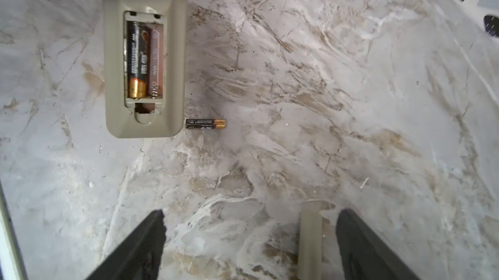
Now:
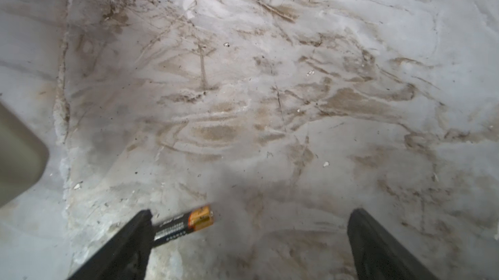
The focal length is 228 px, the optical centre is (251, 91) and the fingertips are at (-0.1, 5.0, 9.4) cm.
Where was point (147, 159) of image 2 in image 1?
[198, 90]
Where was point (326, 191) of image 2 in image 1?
[283, 136]
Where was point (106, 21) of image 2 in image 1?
[194, 17]
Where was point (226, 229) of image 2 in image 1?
[228, 135]
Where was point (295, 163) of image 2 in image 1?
[271, 118]
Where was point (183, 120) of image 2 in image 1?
[221, 78]
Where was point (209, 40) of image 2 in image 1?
[244, 45]
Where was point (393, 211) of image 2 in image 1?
[313, 157]
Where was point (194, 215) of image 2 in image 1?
[217, 120]
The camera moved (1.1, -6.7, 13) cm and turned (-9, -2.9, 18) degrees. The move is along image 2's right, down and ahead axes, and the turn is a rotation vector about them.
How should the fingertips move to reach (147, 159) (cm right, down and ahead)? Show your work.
In image 1: (198, 90)
Lens distortion: small
With the camera's turn undone = (198, 90) rotated by (9, 2.9, -18) degrees = (206, 69)
Disparity in y = 69 - 159 = -90 px
Pixels from centre = 69 - 91 = -22 px
Depth = (focal length * move down - pixels from centre * move ahead) / disparity = (228 * (-6.7) - (-22) * 13) / (-90) = (-1527.6 - (-286)) / (-90) = -1241.6 / (-90) = 13.8 cm
Right of the camera: about -6.3 cm
Down from the camera: about 3.9 cm
Offset = (right, down, depth) - fingertips = (-6.3, 3.9, 13.8) - (-0.1, 5.0, 9.4) = (-6.2, -1.1, 4.4) cm
Would the fingertips close on that exact spot? no
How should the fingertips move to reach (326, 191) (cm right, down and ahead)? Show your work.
In image 1: (283, 136)
Lens distortion: small
With the camera's turn undone = (283, 136) rotated by (9, 2.9, -18) degrees = (301, 87)
Disparity in y = 87 - 191 = -104 px
Pixels from centre = 87 - 91 = -4 px
Depth = (focal length * move down - pixels from centre * move ahead) / disparity = (228 * (-6.7) - (-4) * 13) / (-104) = (-1527.6 - (-52)) / (-104) = -1475.6 / (-104) = 14.2 cm
Right of the camera: about 4.6 cm
Down from the camera: about 5.8 cm
Offset = (right, down, depth) - fingertips = (4.6, 5.8, 14.2) - (-0.1, 5.0, 9.4) = (4.7, 0.8, 4.8) cm
Would the fingertips close on that exact spot? no
